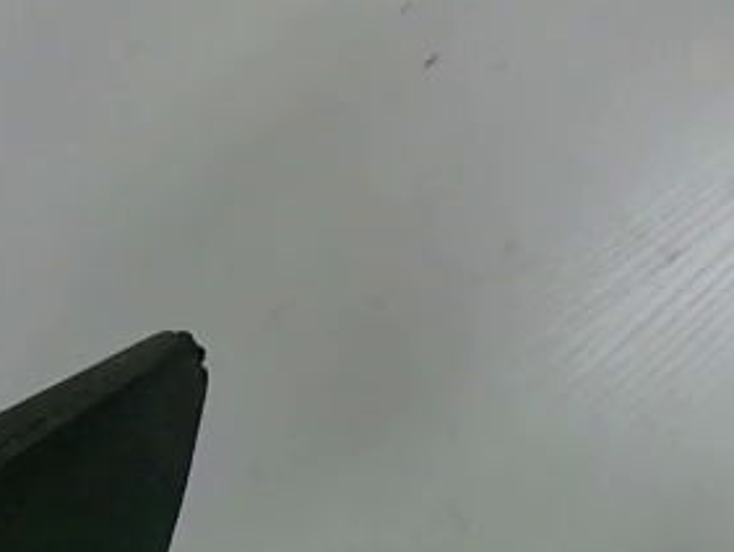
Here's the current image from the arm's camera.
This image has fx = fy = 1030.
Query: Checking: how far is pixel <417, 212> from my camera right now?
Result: Around 0.437 m.
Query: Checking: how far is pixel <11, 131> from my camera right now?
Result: Around 0.521 m.
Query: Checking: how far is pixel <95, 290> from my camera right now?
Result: Around 0.486 m.
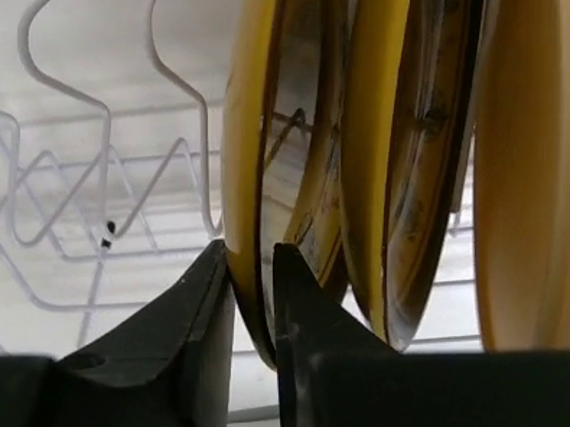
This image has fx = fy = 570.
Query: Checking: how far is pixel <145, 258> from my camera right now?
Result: Around 0.326 m.
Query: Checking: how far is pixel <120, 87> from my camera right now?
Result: Around 0.247 m.
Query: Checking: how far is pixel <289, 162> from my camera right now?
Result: Around 0.146 m.
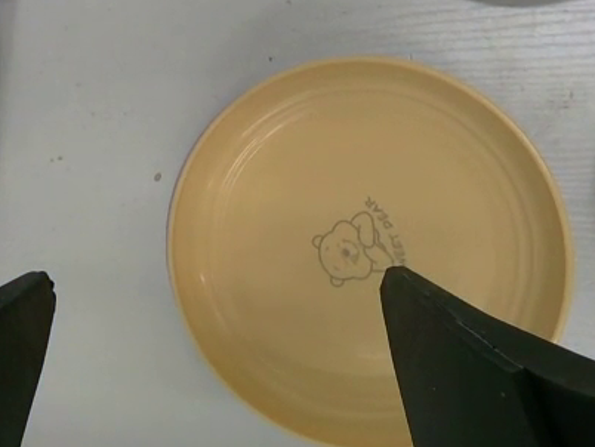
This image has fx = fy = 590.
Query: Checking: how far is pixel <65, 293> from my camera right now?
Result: Around 0.375 m.
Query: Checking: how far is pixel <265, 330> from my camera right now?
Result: Around 0.334 m.
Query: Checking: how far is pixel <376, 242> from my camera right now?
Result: Around 0.316 m.
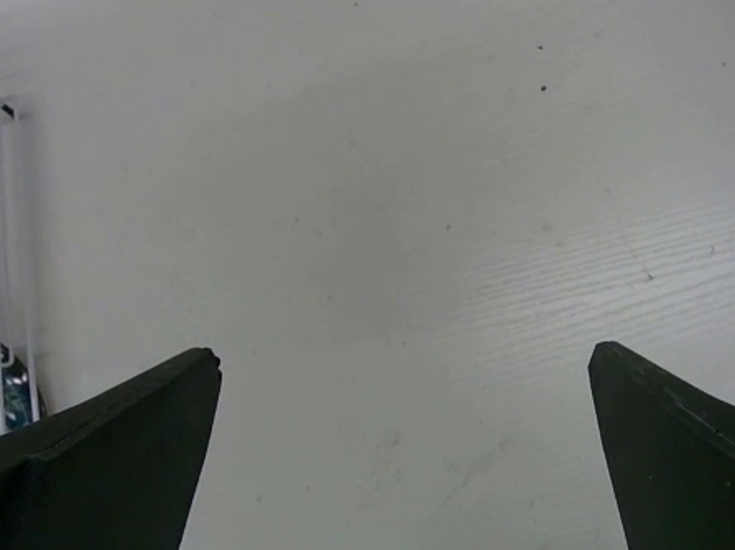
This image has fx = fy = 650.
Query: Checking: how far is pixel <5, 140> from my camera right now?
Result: Around 0.521 m.
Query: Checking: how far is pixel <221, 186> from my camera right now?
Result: Around 0.454 m.
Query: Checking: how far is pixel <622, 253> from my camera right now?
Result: Around 0.366 m.
